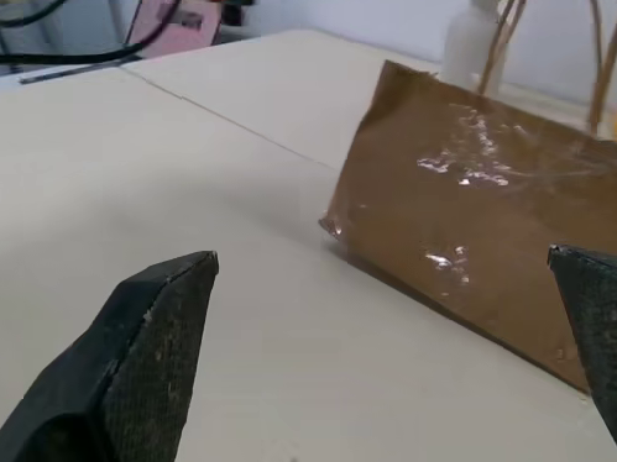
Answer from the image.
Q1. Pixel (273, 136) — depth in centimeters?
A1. 50.8

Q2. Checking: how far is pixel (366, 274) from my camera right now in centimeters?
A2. 32.3

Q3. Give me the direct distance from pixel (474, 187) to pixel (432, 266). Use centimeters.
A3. 5.5

